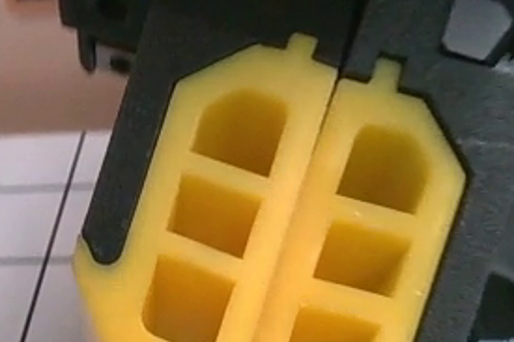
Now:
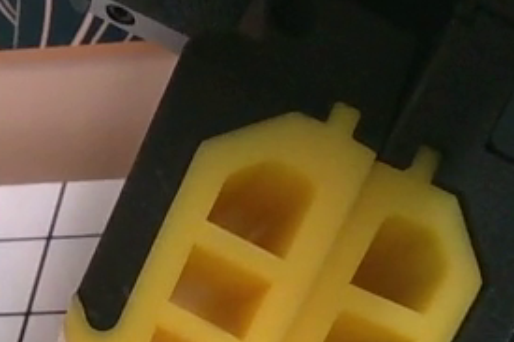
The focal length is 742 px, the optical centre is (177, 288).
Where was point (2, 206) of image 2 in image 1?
[22, 154]
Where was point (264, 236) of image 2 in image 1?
[248, 160]
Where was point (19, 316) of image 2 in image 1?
[38, 262]
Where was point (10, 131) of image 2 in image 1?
[30, 81]
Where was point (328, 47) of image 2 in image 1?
moved
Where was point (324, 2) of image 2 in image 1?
moved
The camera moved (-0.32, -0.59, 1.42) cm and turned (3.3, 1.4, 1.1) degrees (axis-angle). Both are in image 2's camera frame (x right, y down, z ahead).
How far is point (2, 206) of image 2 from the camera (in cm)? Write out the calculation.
Same point in image 1: (22, 154)
Lens distortion: small
Corrected for the turn = (22, 154) rotated by (-3.3, -1.4, -1.1) degrees = (2, 200)
Shift in y = 200 − 206 = -6 px, too small to triangulate
Estimated depth ≈ 69.9 cm
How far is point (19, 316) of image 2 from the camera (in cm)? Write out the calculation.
Same point in image 1: (38, 262)
Lens distortion: small
Corrected for the turn = (38, 262) rotated by (-3.3, -1.4, -1.1) degrees = (19, 308)
Shift in y = 308 − 316 = -8 px, too small to triangulate
Estimated depth ≈ 57.4 cm
